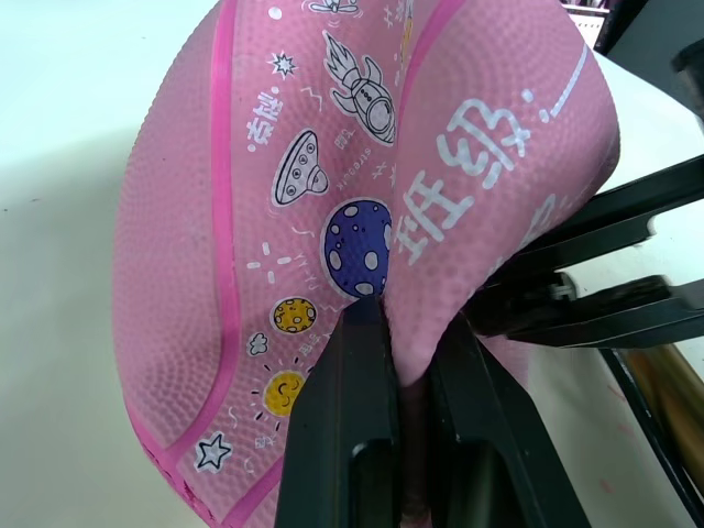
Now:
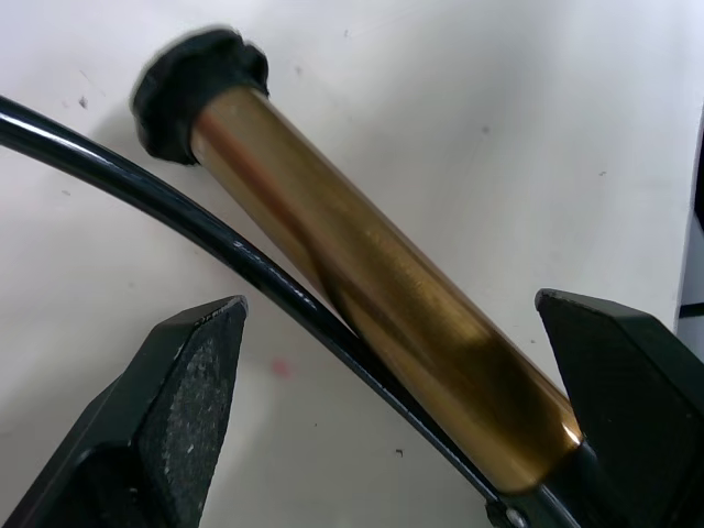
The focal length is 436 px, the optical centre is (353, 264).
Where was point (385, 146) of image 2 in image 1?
hidden
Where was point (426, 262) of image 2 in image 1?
out of view
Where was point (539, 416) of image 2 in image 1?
out of view
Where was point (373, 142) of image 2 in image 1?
hidden
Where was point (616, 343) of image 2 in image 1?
on the gripper
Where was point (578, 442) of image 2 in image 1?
out of view
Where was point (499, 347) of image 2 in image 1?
on the gripper
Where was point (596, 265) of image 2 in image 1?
out of view
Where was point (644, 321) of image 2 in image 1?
on the gripper
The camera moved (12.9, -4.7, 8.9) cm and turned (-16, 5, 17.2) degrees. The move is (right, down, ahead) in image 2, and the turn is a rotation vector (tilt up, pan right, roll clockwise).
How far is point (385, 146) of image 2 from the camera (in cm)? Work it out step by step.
Match in image 1: hidden, so can't triangulate
Depth by eye ≈ 18.3 cm
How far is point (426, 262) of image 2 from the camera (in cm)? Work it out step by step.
Match in image 1: out of view, so can't triangulate
Depth by eye ≈ 11.1 cm
